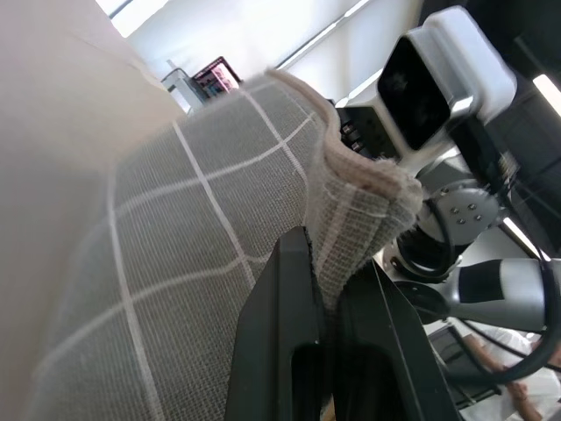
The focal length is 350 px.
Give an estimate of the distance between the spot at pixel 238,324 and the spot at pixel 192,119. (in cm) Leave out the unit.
12.4
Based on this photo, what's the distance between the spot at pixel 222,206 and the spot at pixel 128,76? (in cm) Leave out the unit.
42.7
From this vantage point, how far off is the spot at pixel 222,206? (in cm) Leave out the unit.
12.1
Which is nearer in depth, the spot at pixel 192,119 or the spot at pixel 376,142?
spot at pixel 192,119
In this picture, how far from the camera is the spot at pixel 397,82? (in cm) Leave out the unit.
16.3
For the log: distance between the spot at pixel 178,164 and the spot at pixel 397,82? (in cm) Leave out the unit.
10.8
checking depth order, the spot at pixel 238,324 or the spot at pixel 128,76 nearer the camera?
spot at pixel 238,324
